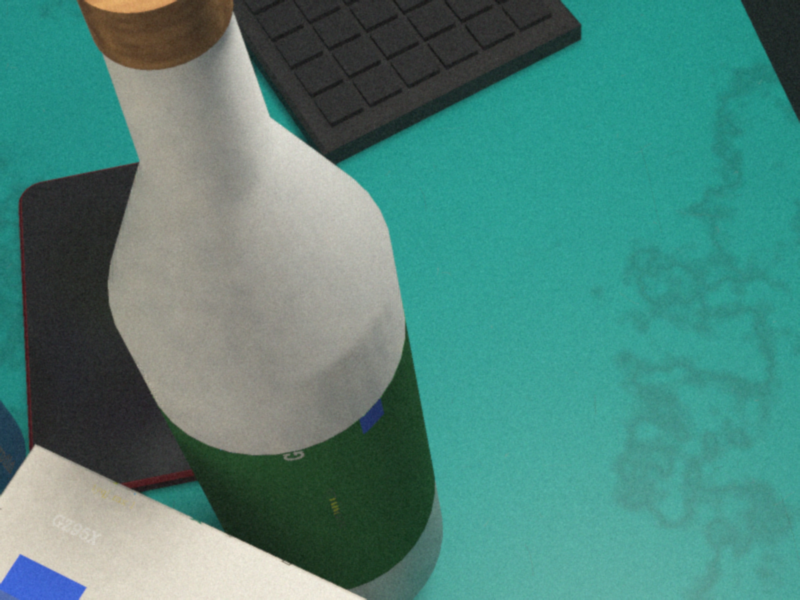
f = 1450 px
- The surface at (141,413): how much farther than the bottle @ (265,310)? Reply in plain English.
- Relative to the bottle @ (265,310), the surface at (141,413) is further back by 21.7 cm.
- The surface at (55,438): how much farther than the surface at (311,562)? Reply in plain English.
- Relative to the surface at (311,562), the surface at (55,438) is further back by 10.1 cm.
- The surface at (90,407): how much farther than the surface at (314,512)? Reply in plain English.
- Relative to the surface at (314,512), the surface at (90,407) is further back by 14.0 cm.
- Looking at this photo, what's the depth of the surface at (657,589)? Reply in plain English.
- Relative to the camera, the surface at (657,589) sits at a depth of 52.0 cm.
